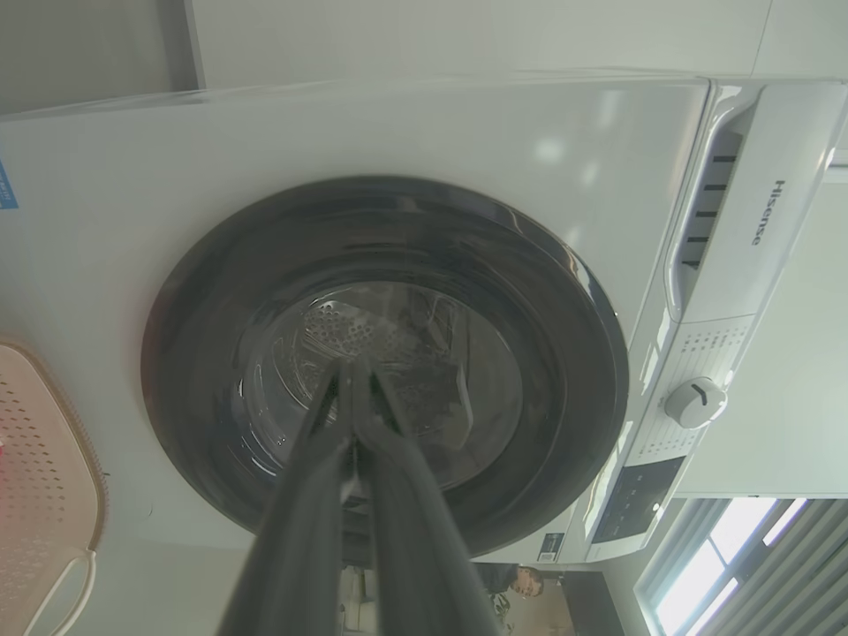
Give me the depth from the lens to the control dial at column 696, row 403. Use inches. It's about 17.7 inches away.
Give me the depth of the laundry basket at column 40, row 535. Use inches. It's about 19.9 inches away.
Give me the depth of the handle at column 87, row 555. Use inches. It's about 19.7 inches away.
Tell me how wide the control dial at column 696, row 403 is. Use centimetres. Something like 5.4 centimetres.
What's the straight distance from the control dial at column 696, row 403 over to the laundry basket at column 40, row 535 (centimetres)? Best guess: 76.2 centimetres.
